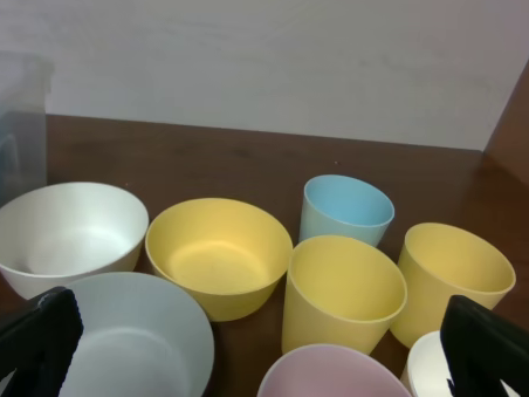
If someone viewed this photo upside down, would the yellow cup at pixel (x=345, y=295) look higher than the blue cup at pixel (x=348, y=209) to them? Yes.
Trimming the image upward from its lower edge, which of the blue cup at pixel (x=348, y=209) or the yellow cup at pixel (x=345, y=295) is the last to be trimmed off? The blue cup.
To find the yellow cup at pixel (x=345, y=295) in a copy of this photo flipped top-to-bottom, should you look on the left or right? Right.
